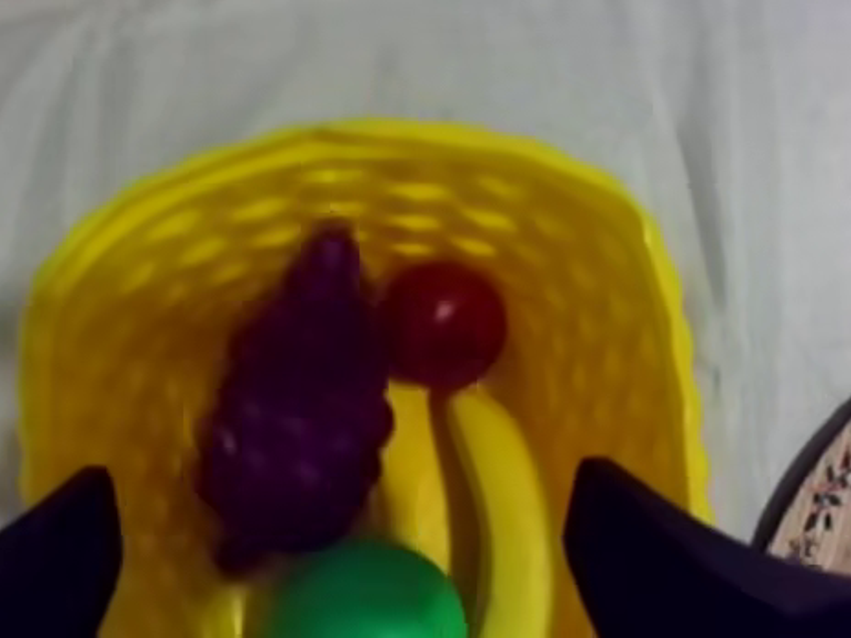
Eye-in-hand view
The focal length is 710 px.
If the image were rotated by 180 degrees, would the green pear lie to the left or right of the banana?
Answer: right
If I put my fingers on the right side of the green pear, from the camera's view, are they between the green pear and the banana?
Answer: yes
Scanning this photo from bottom to top, which do you reach first, the banana or the small red fruit near [444, 321]?
Answer: the banana
